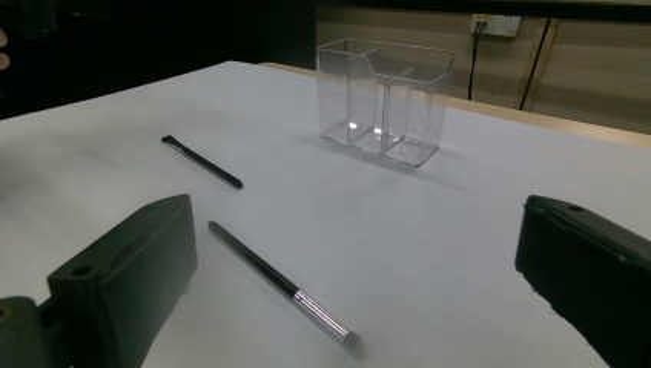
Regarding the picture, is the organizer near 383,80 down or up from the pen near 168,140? up
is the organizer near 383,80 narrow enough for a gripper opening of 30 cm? yep
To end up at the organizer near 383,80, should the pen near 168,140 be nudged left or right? right
